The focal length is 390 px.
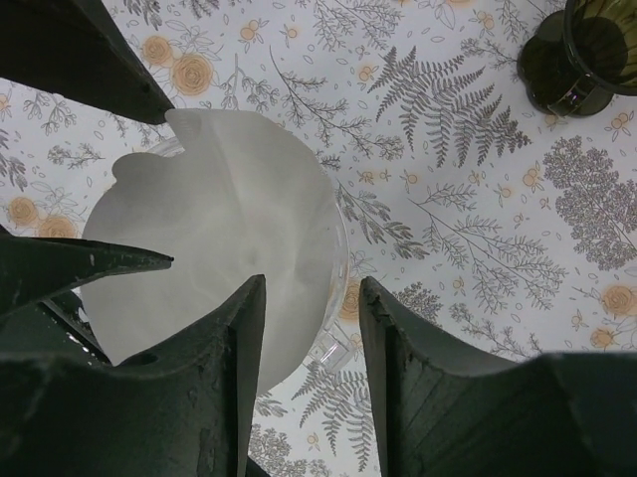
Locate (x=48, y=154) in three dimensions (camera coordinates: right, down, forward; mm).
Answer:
(-259, -82, 372)

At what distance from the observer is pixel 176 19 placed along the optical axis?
0.366m

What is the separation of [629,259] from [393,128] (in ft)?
0.829

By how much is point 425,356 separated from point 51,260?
8.6cm

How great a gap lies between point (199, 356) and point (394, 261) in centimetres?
30.6

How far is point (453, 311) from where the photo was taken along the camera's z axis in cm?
36.6

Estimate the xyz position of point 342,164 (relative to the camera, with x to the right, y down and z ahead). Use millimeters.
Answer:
(24, -71, 365)

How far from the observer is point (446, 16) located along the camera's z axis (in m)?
0.359

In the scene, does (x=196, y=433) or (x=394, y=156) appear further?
(x=394, y=156)

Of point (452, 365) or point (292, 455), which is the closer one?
point (452, 365)

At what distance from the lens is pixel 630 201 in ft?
1.179

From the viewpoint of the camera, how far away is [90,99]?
142 mm

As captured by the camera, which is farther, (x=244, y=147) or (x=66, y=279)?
(x=244, y=147)

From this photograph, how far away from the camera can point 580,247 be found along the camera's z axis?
1.187ft

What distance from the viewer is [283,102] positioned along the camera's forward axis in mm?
365

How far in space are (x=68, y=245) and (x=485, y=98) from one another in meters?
0.367

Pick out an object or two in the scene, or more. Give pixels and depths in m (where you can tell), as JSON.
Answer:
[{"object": "white coffee filter", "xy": [219, 220], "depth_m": 0.163}, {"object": "clear round glass vessel", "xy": [340, 258]}, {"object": "dark olive-green dripper", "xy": [582, 55]}]

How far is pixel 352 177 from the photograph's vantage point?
0.365m
